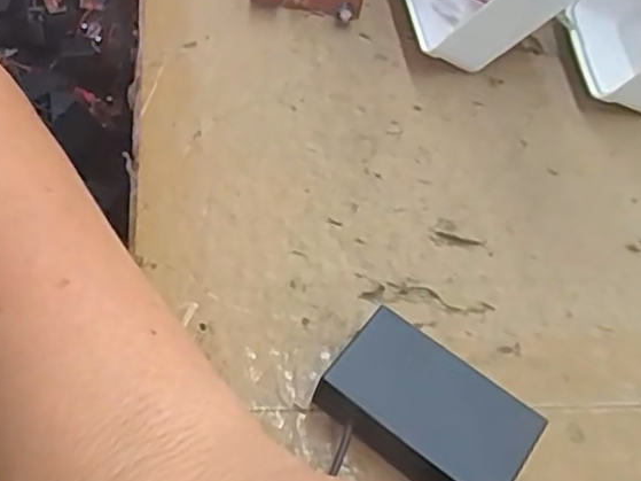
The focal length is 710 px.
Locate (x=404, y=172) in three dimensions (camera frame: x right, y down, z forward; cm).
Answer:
(2.6, -2.4, 24.9)

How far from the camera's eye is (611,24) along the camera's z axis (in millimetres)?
298

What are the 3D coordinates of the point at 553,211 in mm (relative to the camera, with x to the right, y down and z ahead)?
(72, -10, 247)

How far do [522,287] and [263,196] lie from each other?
0.083 m

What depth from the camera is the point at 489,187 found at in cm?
25.0

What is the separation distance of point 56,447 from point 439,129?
17.9cm

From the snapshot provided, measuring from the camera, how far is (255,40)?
0.277m

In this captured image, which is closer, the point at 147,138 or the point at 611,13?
the point at 147,138

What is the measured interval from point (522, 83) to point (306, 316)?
0.435 feet

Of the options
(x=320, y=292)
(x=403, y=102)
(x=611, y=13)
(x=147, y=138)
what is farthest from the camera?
(x=611, y=13)

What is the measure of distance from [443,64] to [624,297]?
0.104 metres

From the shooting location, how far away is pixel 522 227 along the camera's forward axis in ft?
0.793

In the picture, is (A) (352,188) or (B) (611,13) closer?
(A) (352,188)

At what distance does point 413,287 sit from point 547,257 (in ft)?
0.146

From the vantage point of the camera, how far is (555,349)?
0.724 ft

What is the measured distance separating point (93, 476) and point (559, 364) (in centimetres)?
14.0

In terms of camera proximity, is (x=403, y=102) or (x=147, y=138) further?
(x=403, y=102)

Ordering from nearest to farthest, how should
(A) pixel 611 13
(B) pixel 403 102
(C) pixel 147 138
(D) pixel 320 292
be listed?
1. (D) pixel 320 292
2. (C) pixel 147 138
3. (B) pixel 403 102
4. (A) pixel 611 13

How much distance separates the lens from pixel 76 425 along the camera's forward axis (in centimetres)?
13.2

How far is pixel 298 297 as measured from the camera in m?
0.216

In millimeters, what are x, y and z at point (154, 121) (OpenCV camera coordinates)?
(-60, -43, 246)

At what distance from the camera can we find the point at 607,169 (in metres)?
0.261

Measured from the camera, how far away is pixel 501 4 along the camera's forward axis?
9.80 inches
